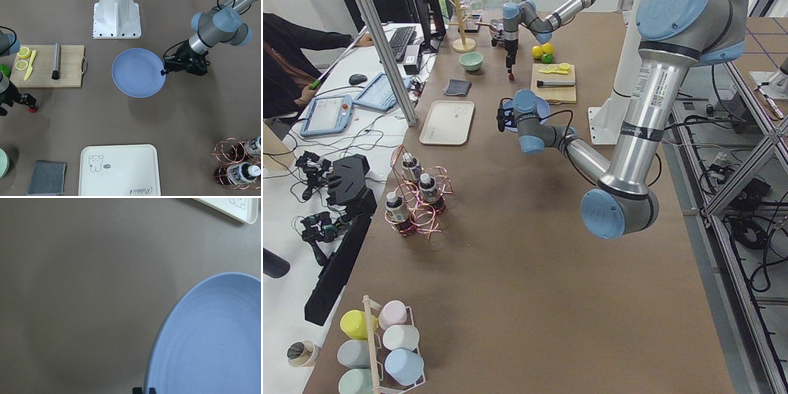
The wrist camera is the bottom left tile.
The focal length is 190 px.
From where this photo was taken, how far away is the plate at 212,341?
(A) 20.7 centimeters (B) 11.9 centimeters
A

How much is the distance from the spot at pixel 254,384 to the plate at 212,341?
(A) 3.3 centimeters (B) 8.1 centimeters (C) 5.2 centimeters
B

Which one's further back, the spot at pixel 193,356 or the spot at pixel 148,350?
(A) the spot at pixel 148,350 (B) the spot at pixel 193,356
A

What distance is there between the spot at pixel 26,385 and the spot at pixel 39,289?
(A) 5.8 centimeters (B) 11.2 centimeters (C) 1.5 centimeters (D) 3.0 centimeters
B

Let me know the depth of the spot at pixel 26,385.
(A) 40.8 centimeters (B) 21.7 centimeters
B

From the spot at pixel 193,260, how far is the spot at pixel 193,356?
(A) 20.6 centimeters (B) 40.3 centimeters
A

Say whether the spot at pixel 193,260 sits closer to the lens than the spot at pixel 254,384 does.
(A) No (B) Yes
A

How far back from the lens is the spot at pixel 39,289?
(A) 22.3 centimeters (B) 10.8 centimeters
A

